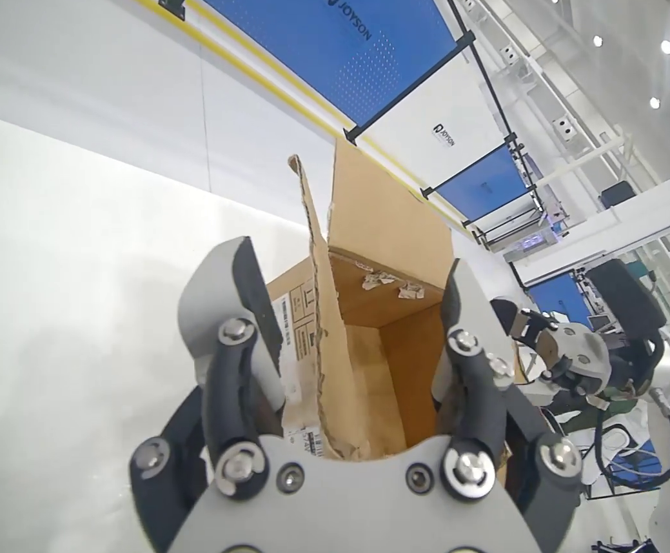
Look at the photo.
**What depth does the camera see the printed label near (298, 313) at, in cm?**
About 29.4 cm.

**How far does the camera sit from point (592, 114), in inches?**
196.0 in from the camera.

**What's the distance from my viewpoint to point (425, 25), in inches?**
Point (425, 25) sits about 70.3 in away.

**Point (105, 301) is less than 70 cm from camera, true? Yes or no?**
yes

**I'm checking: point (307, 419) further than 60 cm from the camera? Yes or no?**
no

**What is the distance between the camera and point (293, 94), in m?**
Close to 2.015 m.

